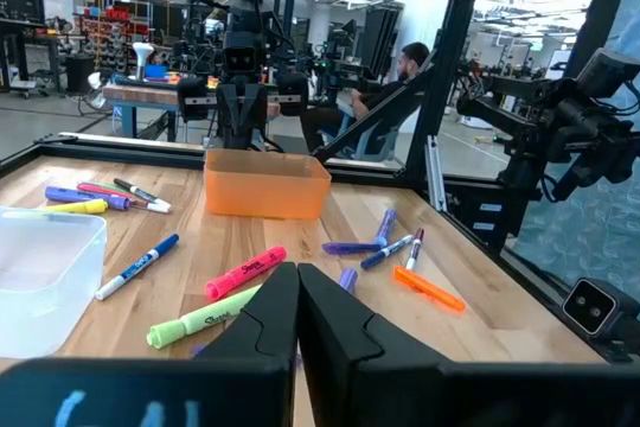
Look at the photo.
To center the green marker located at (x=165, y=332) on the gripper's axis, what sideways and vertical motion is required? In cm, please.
left 9.4, down 14.0
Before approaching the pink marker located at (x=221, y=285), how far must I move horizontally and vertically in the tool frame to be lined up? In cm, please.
left 5.6, down 13.6
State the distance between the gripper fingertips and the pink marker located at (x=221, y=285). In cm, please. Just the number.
27.7
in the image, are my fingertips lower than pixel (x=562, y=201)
yes
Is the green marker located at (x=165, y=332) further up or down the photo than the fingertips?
down
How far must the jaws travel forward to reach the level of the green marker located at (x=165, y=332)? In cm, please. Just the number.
16.5
